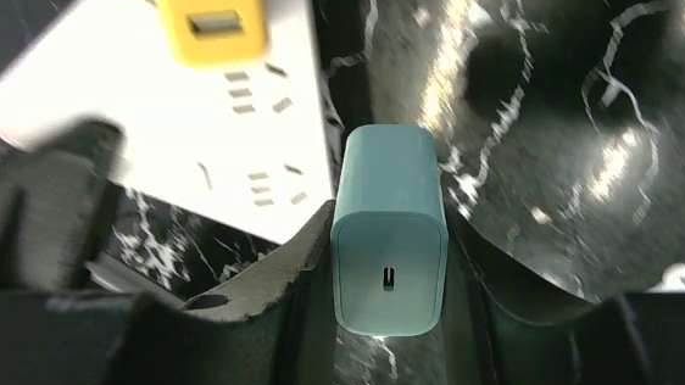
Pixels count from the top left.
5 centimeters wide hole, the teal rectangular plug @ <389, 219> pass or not Yes.
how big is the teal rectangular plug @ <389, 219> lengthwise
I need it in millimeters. ~58 millimeters.
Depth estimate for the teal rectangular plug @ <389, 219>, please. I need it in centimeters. ~11.0 centimeters.
